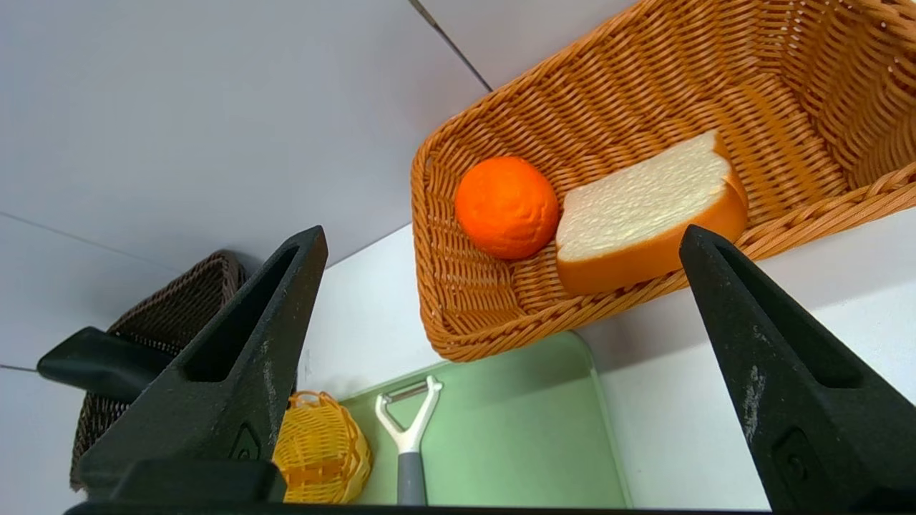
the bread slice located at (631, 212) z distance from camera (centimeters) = 26
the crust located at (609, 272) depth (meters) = 0.24
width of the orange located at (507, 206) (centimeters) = 7
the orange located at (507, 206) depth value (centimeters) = 32
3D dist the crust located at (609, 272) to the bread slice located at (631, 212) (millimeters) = 44
